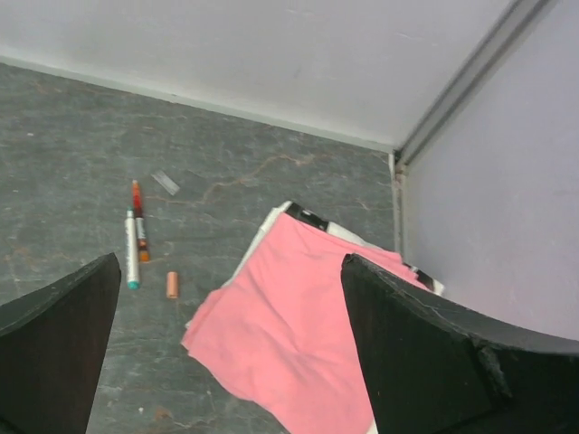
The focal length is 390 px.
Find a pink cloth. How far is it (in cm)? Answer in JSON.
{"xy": [269, 334], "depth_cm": 42.9}
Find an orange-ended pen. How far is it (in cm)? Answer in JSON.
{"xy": [144, 255], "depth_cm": 48.6}
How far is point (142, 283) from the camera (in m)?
0.47
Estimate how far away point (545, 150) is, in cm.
36.8
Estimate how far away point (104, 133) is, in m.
0.58
